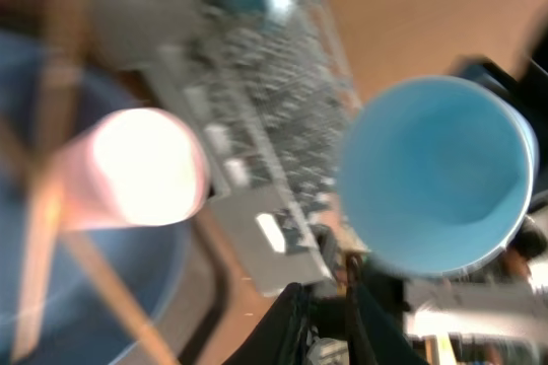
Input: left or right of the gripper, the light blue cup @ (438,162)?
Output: My answer: right.
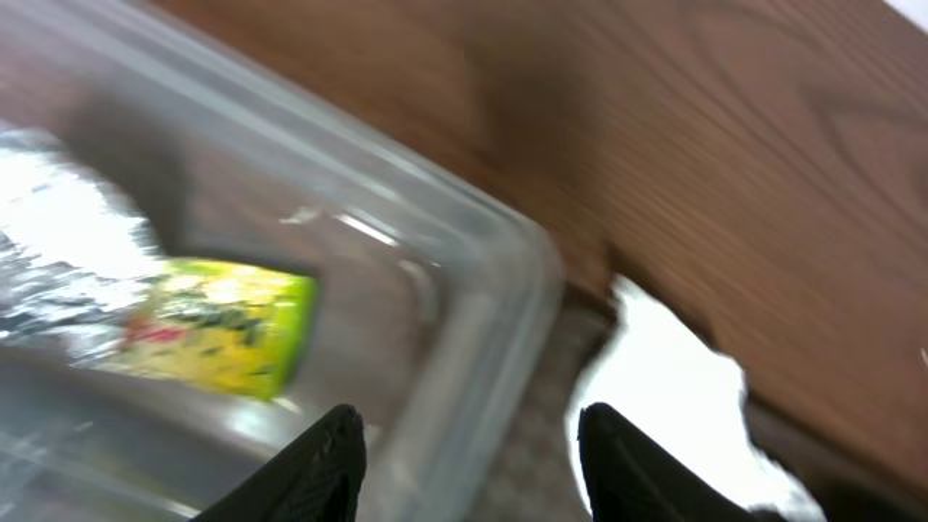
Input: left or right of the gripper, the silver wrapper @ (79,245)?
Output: My answer: left.
